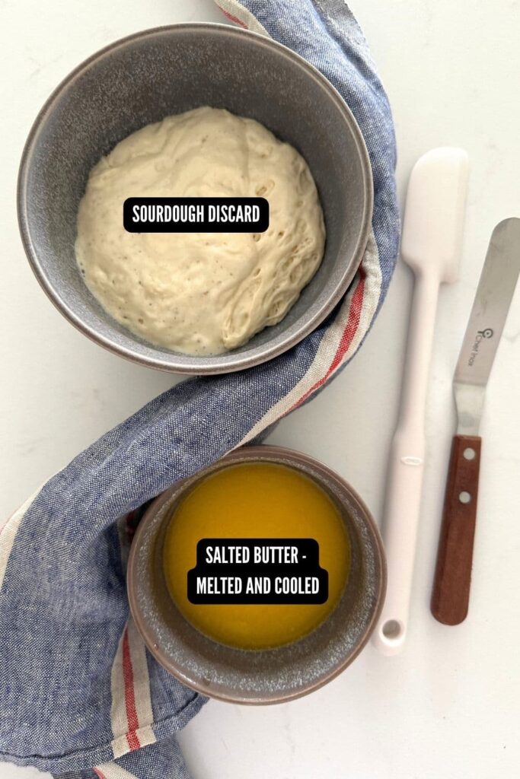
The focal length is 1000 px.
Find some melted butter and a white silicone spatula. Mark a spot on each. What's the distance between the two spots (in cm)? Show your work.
Melted butter: pixel (256, 519), depth ≈ 54.2 cm
White silicone spatula: pixel (408, 443), depth ≈ 54.9 cm
Offset in the image plane ≈ 9.3 cm
Depth offset = 54.9 - 54.2 = 0.7 cm
Straight-line distance = √(offset in the image plane² + depth offset²) = √(9.3² + 0.7²) = 9.3 cm
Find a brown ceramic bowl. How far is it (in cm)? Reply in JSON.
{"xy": [261, 663], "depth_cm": 54.4}
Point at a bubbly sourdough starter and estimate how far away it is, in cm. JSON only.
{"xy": [199, 264], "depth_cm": 48.7}
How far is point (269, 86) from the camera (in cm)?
48.9
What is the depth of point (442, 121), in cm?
55.5
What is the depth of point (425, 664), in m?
0.574
